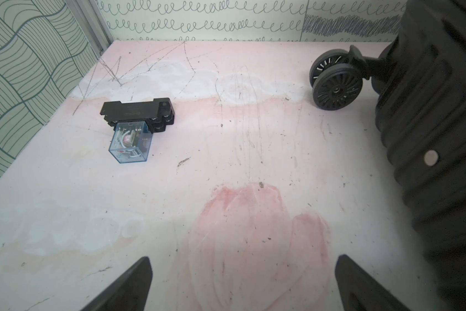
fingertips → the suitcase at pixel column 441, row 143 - 14.2 cm
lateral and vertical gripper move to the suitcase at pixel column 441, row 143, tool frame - right 12.6 cm; up 4.4 cm
